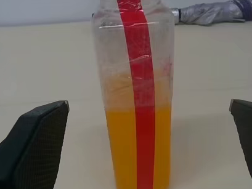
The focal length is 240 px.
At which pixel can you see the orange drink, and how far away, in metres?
(122, 147), 0.160 metres

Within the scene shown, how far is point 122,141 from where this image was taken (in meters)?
0.16

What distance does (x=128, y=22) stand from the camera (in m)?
0.13

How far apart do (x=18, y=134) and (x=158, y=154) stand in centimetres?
11.1

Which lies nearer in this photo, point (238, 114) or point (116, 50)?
point (238, 114)

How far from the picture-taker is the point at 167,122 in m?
0.15

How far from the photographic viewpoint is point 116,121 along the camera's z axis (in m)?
0.15

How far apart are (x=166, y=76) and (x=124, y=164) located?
67 millimetres

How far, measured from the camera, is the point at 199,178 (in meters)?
0.19

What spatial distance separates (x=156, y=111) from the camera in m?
0.15

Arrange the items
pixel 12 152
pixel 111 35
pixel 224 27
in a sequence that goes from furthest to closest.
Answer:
pixel 224 27 > pixel 111 35 > pixel 12 152

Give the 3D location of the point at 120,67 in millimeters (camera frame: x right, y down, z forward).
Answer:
(-3, -15, 137)

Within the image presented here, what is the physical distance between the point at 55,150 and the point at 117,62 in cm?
6.5

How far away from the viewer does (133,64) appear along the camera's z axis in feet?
0.44

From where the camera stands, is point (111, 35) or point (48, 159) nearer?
point (48, 159)

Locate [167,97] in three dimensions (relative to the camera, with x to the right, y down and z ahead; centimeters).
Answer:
(2.5, 0.2, 14.7)

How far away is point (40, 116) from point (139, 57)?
2.76 inches

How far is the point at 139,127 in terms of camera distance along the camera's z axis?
152 mm
